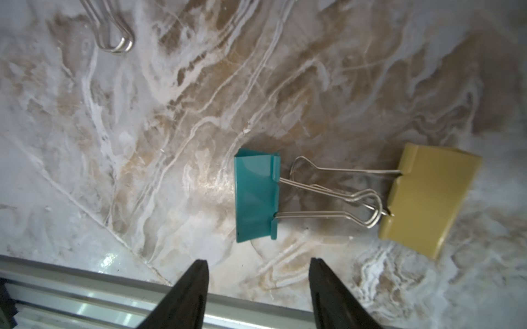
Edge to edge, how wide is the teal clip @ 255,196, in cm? 2.5 centimeters.
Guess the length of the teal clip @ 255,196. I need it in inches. 2.0 inches.
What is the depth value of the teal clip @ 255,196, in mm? 106 millimeters.
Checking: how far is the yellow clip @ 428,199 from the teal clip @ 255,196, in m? 0.086 meters.
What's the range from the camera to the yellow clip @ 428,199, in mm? 89 millimeters.
